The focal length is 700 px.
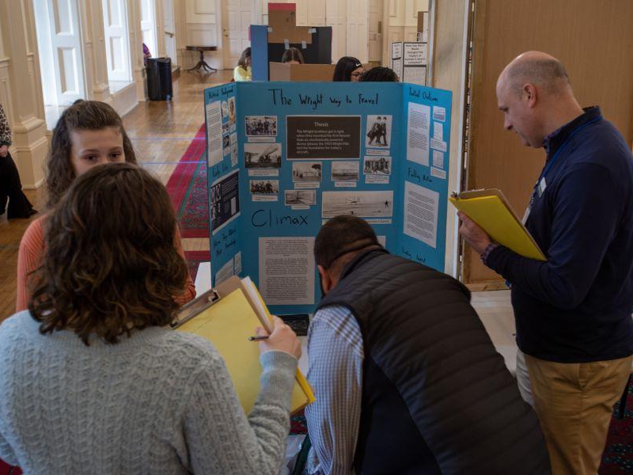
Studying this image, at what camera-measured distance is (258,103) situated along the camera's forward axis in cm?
312

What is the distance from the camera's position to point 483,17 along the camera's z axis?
3.37m

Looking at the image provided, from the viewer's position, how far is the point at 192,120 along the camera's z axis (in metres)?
12.2

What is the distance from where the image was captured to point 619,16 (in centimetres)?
348

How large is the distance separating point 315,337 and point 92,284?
2.69 ft

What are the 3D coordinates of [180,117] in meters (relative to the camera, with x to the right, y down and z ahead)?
(-2.47, -2.17, 12.58)

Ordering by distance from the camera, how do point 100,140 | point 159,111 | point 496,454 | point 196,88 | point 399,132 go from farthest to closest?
point 196,88 > point 159,111 > point 399,132 > point 100,140 > point 496,454

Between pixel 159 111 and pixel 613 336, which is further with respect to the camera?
pixel 159 111

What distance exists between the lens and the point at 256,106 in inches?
123

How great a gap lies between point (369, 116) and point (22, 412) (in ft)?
7.66

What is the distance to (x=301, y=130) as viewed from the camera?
3.20 m

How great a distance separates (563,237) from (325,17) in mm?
16992

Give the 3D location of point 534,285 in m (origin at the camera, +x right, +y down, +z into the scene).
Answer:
(0.66, 0.15, 2.12)

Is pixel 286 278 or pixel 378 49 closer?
pixel 286 278

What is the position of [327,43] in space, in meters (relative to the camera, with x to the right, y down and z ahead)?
(0.14, -2.54, 9.10)

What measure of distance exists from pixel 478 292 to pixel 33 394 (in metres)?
2.97

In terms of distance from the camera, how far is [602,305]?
2.14m

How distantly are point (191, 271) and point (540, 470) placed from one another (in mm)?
3730

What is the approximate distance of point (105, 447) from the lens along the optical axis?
45.9 inches

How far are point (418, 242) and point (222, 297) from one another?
1.64 m

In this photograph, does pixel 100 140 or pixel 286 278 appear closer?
pixel 100 140

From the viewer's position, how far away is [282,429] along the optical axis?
1.36 m

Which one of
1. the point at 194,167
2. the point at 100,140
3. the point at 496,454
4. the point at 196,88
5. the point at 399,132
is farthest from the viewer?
the point at 196,88
